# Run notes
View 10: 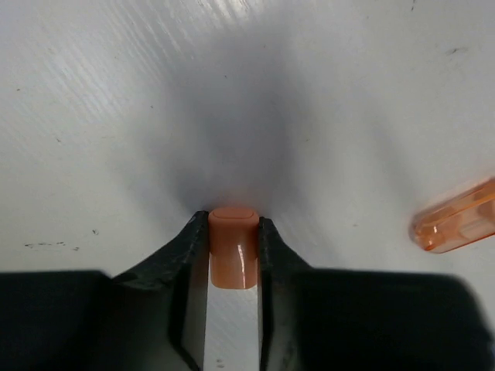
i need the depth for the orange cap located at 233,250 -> It's 133 mm away.
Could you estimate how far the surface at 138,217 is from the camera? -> Estimated at 149 mm.
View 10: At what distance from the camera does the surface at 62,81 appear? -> The surface at 62,81 sits about 122 mm away.
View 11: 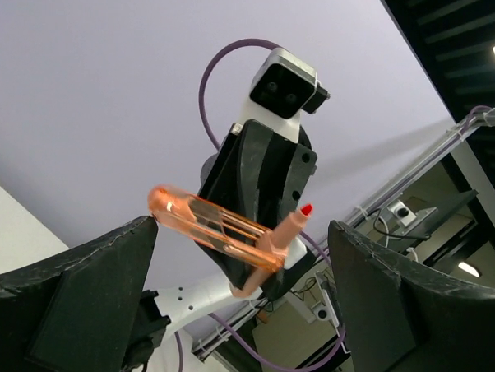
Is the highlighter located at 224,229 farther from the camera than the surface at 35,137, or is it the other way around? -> Probably the surface at 35,137.
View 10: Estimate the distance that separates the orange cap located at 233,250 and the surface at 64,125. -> I get 91 mm.
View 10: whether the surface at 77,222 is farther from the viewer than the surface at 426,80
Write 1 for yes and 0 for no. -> 1
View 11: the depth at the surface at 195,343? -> Depth: 804 mm.
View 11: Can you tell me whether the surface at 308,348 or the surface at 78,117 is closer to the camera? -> The surface at 78,117, by the look of it.
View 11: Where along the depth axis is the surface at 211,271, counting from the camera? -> Roughly 791 mm.
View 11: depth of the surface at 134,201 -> It's roughly 722 mm from the lens.
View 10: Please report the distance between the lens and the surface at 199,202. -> It's roughly 146 mm from the lens.
